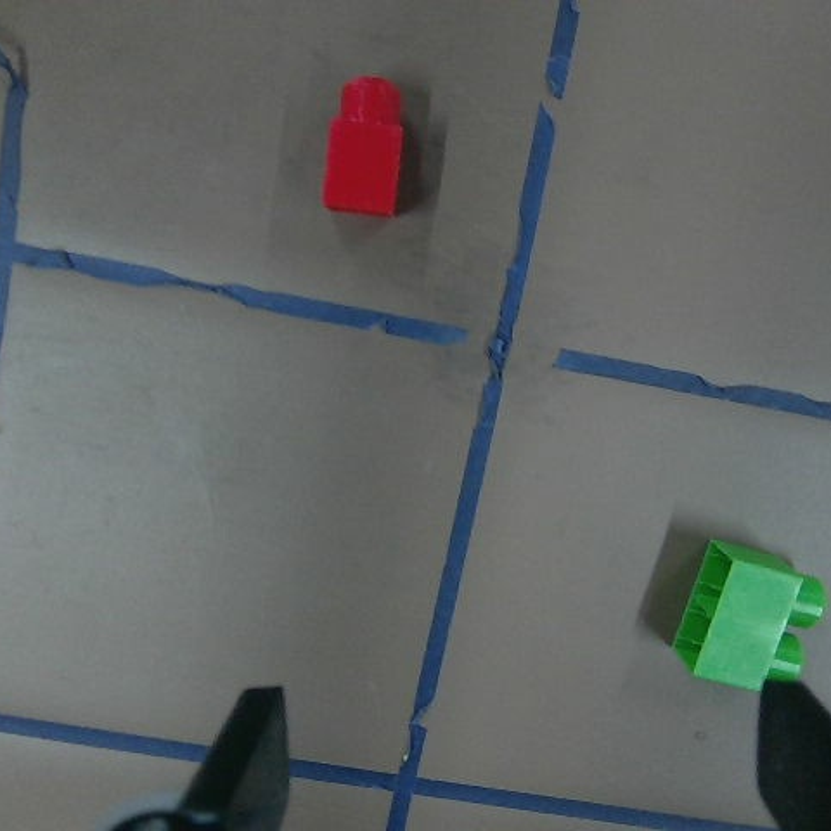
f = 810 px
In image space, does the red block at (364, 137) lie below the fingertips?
no
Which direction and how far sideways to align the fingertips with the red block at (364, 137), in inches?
left 2.1in
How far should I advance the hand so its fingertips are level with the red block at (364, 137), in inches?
8.0in
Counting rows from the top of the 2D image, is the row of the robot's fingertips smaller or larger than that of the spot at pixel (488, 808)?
smaller
